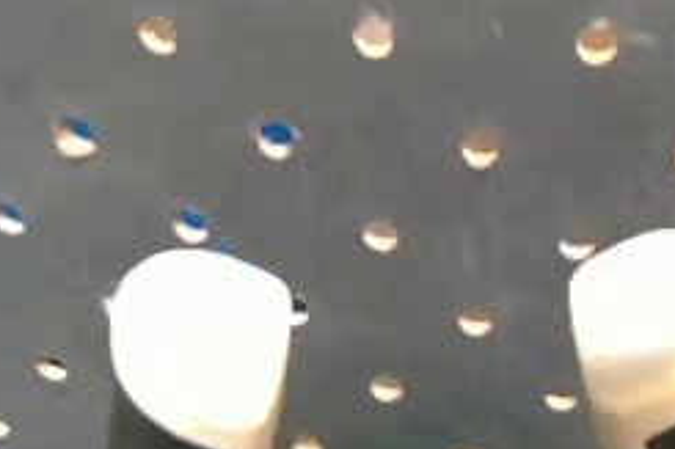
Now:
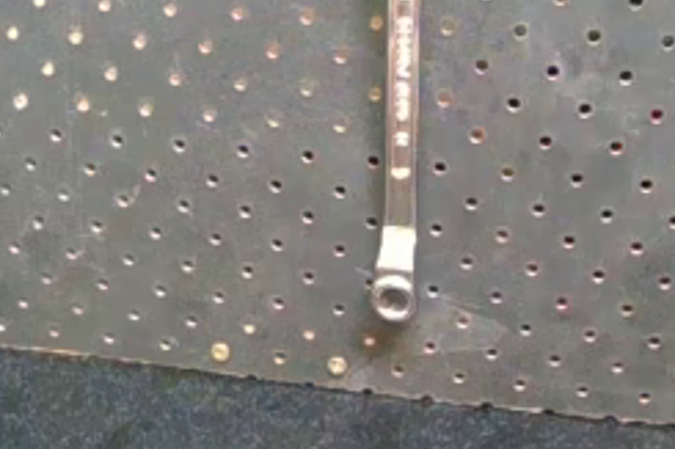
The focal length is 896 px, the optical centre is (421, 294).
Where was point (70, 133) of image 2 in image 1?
out of view
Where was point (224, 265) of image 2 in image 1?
out of view
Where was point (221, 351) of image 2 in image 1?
out of view
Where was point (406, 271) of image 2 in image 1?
out of view
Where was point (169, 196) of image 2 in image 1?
out of view
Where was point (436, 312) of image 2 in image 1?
out of view
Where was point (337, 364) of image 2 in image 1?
out of view
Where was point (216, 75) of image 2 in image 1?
out of view
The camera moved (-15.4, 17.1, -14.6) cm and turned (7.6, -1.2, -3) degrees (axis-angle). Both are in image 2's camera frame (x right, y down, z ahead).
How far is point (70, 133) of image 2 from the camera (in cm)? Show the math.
Match in image 1: out of view, so can't triangulate
Depth: about 35.8 cm
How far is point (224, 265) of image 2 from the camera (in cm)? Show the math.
Match in image 1: out of view, so can't triangulate
Depth: about 37.3 cm
